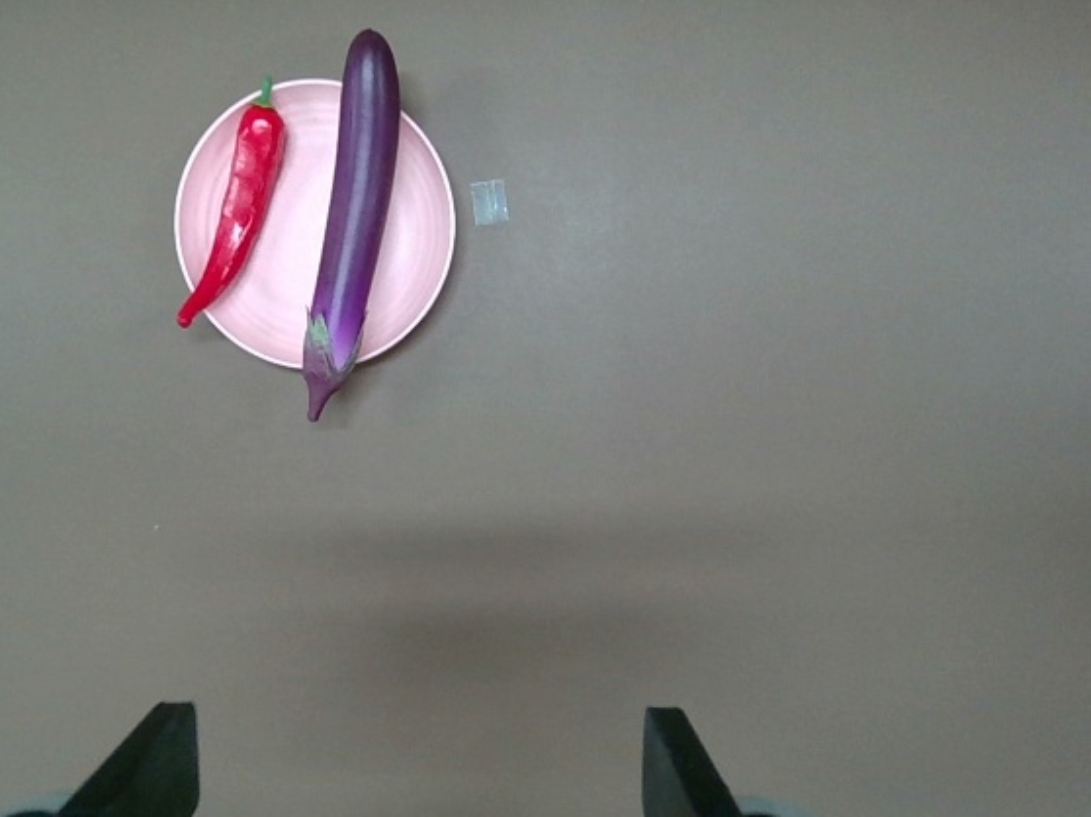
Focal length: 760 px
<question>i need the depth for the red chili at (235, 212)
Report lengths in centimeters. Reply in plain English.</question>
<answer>The distance between the lens and the red chili at (235, 212) is 52.6cm.</answer>
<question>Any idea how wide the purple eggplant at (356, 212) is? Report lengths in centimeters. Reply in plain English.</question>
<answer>The purple eggplant at (356, 212) is approximately 3.7cm in width.</answer>
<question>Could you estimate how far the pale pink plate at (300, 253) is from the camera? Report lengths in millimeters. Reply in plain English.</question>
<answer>In camera coordinates, the pale pink plate at (300, 253) has a depth of 548mm.</answer>
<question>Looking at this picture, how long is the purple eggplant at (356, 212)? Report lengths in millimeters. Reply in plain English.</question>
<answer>At full length, the purple eggplant at (356, 212) measures close to 236mm.</answer>
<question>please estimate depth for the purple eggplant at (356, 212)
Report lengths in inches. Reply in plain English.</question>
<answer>From where the picture was taken, the purple eggplant at (356, 212) is about 19.4in away.</answer>
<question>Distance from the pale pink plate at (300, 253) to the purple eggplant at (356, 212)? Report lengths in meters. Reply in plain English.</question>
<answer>The Euclidean distance from the purple eggplant at (356, 212) to the pale pink plate at (300, 253) measures 0.077m.</answer>
